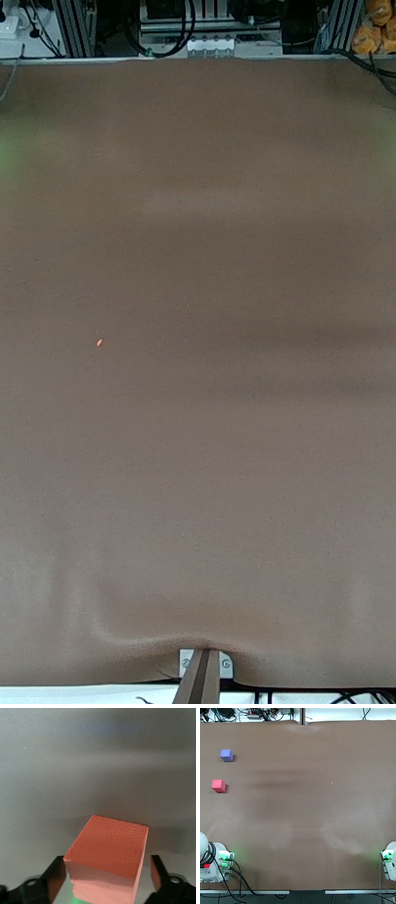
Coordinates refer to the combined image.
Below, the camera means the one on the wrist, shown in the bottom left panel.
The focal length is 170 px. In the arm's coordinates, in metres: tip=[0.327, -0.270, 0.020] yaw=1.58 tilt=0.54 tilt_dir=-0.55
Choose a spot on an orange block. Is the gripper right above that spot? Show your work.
Orange block: pixel (107, 859)
Spot straight below the gripper: (108, 861)
Offset right in the picture ~ 0.009 m
Offset up in the picture ~ 0.035 m
Picture right, in the arm's axes = (cos(yaw), sin(yaw)) = (cos(1.58), sin(1.58)) = (-0.009, 1.000)
Picture up, in the arm's axes = (-sin(yaw), cos(yaw)) = (-1.000, -0.009)
Move = offset right * picture right + offset up * picture up = 0.009 * (-0.009, 1.000) + 0.035 * (-1.000, -0.009) = (-0.035, 0.009) m
Target = tip + move = (0.327, -0.270) + (-0.035, 0.009) = (0.292, -0.261) m
Length of the move = sqrt((-0.035)**2 + 0.009**2) = 0.036 m
Lined up (within 0.02 m)? 0.036 >= 0.02, so no
